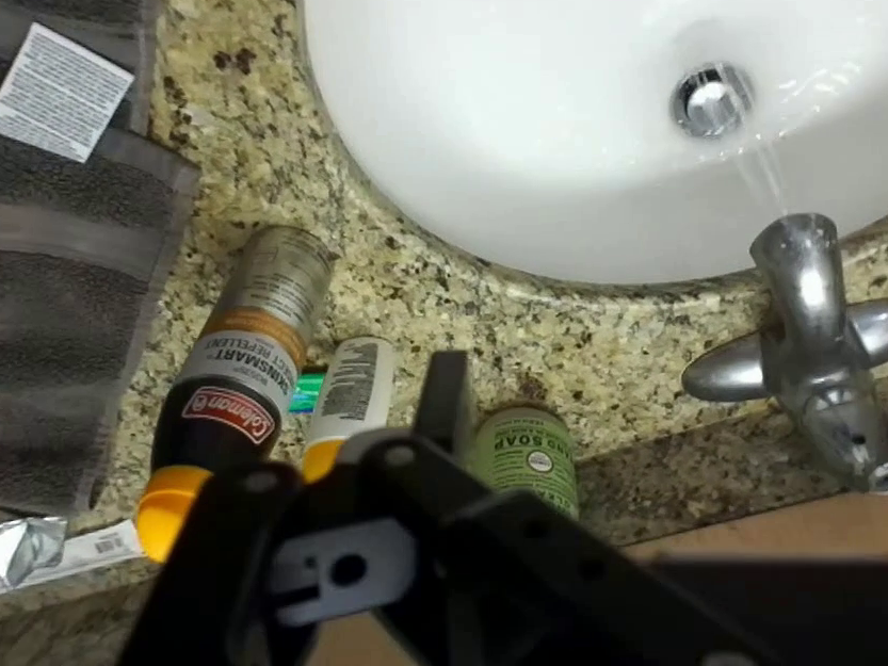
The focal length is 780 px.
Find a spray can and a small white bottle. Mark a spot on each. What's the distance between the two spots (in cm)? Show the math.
Spray can: at (243, 358), depth ≈ 35.7 cm
Small white bottle: at (354, 389), depth ≈ 45.2 cm
Gap across the image ≈ 3.9 cm
Depth gap = 45.2 - 35.7 = 9.5 cm
Total distance = √(gap across the image² + depth gap²) = √(3.9² + 9.5²) = 10.3 cm
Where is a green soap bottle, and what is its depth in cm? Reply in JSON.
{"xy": [531, 459], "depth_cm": 48.4}
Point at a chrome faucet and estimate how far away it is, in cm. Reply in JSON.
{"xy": [806, 305], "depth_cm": 38.8}
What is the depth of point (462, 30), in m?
0.411
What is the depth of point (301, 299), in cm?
40.9
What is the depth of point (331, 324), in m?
0.487
